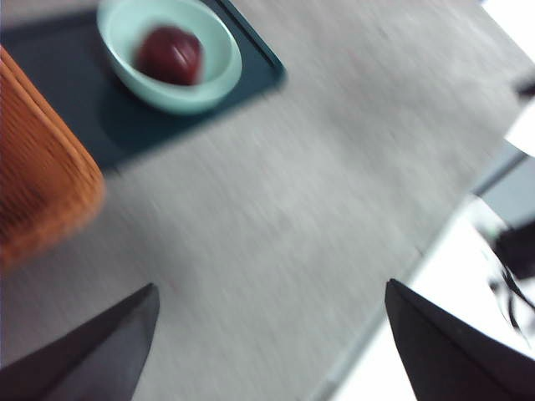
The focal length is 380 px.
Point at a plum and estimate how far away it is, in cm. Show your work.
Location: (169, 56)
Endpoints: (142, 42), (201, 69)
Apparent span = √((201 − 142)² + (69 − 42)²) = 65 px
Real span ≈ 5.9 cm
Depth = focal length × real span ÷ apparent span = 380 × 5.9 ÷ 65 = 34.5 cm
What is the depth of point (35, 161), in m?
0.279
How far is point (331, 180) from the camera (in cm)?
43.1
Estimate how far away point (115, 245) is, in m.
0.310
